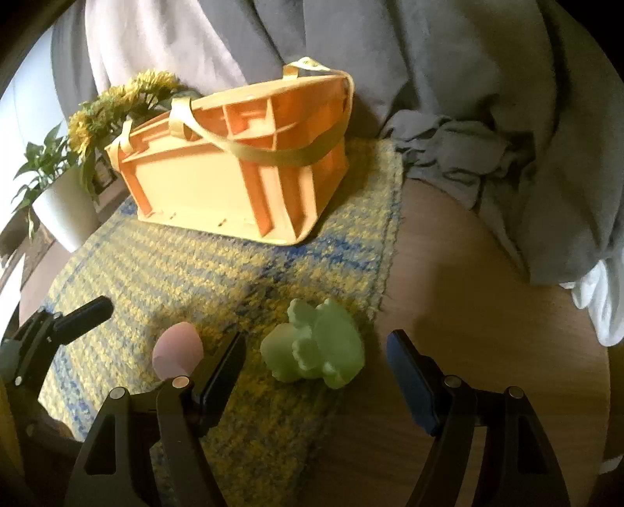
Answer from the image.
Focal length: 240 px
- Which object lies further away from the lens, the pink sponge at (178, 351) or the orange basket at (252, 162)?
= orange basket
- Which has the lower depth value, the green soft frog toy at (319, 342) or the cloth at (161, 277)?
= green soft frog toy
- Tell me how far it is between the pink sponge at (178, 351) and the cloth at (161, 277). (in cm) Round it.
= 13
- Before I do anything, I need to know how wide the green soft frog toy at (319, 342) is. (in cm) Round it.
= 6
